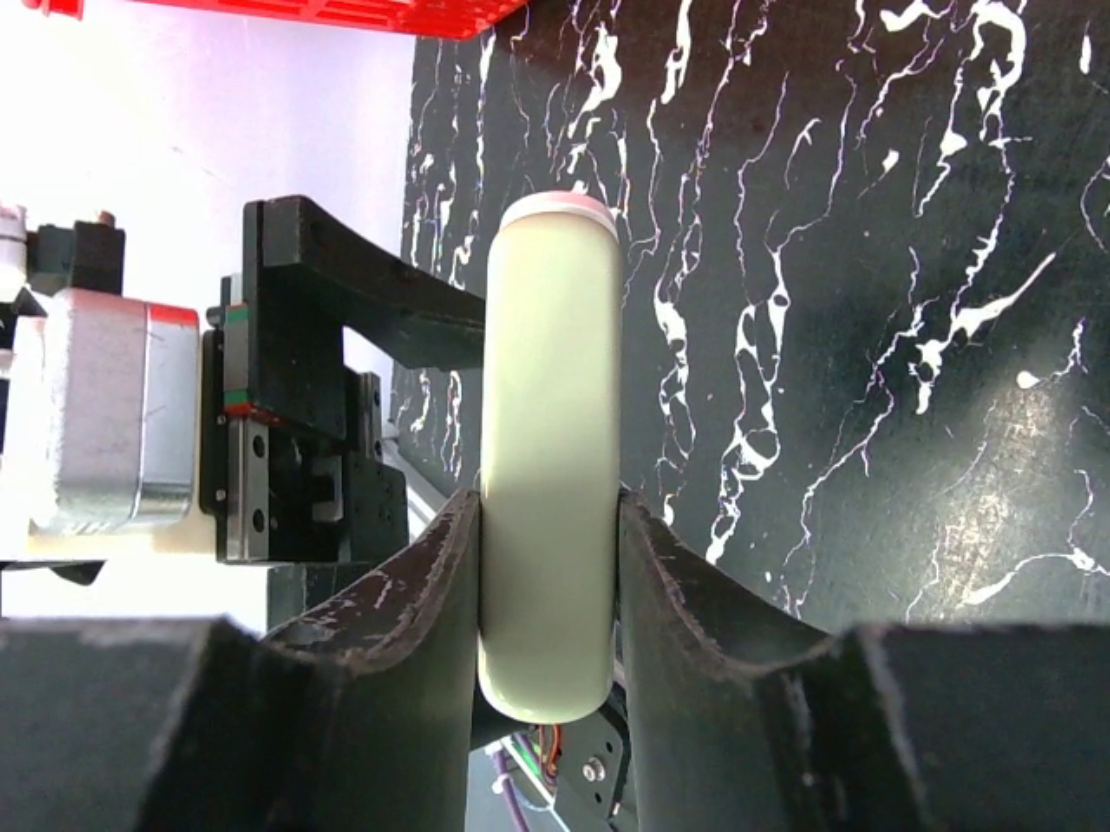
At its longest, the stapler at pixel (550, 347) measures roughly 4.4 inches.
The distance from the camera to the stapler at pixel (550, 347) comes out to 5.4 inches.
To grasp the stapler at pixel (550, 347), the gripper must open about 1.1 inches.
